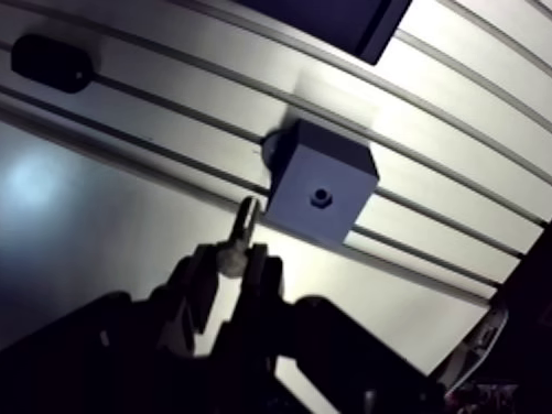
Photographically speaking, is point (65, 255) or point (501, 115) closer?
point (501, 115)

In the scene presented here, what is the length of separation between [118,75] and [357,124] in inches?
9.47

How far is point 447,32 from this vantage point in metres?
0.34

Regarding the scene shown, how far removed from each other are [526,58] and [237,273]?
35.7 cm

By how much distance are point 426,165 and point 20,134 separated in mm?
442

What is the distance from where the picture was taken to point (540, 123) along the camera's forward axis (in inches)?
14.82

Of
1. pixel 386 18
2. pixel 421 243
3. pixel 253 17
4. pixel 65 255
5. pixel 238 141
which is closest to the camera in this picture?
pixel 386 18

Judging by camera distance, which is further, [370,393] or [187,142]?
[187,142]

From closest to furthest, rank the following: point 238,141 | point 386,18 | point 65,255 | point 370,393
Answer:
point 370,393 → point 386,18 → point 238,141 → point 65,255

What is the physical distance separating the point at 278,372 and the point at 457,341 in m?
0.25

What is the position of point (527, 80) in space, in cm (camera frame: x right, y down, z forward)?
(24.6, -12.8, 35.0)

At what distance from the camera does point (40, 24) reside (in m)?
0.36

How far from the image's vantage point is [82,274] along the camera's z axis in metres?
0.49

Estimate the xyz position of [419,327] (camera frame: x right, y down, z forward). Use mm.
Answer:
(180, 153, 499)

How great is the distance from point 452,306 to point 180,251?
33.2 centimetres

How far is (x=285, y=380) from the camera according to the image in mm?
548

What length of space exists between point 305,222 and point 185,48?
7.66 inches

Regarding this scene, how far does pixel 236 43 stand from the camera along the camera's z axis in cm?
36.2

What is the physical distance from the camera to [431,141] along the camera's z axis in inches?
15.46

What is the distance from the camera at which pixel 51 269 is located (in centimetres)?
49.6

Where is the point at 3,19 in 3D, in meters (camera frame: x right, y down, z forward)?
(-0.297, -0.202, 0.353)

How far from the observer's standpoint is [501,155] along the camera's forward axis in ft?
1.29

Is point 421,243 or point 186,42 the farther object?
point 421,243
